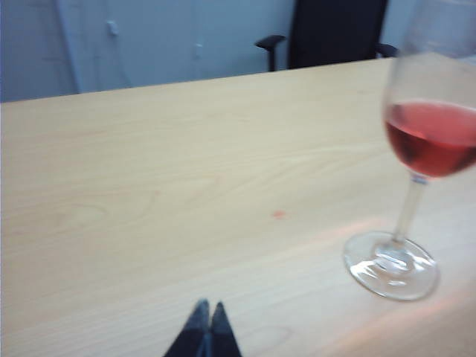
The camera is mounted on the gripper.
* **the goblet at 416,172 lateral side vs the fingertips:** right
* **forward reach from fingertips to the goblet at 416,172:** 127 millimetres
